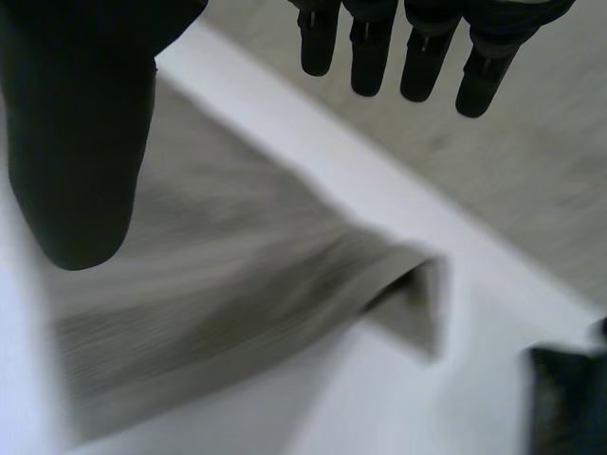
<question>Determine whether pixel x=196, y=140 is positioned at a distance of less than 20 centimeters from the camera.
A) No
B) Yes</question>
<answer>A</answer>
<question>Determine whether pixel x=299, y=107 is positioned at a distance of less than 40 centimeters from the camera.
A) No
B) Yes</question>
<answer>A</answer>
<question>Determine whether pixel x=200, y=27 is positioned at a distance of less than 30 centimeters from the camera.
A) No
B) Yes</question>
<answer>A</answer>
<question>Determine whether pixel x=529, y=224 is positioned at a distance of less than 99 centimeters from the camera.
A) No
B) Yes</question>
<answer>B</answer>
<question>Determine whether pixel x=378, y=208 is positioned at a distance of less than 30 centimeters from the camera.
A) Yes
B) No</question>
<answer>B</answer>
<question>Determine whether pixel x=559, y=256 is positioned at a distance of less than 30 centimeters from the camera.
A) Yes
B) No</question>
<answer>B</answer>
